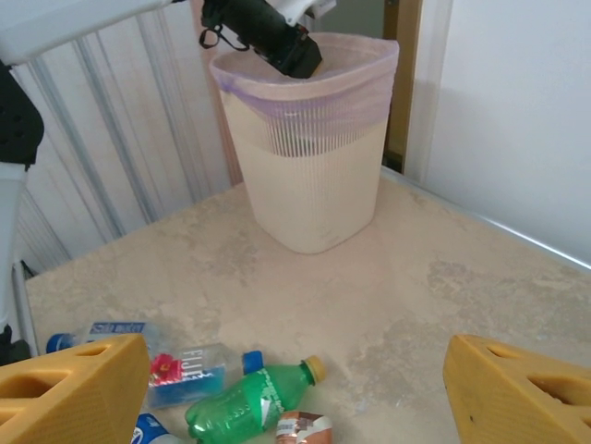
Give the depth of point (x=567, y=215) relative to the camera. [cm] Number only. 63
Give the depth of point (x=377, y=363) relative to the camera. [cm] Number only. 47
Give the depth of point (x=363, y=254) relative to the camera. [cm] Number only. 63
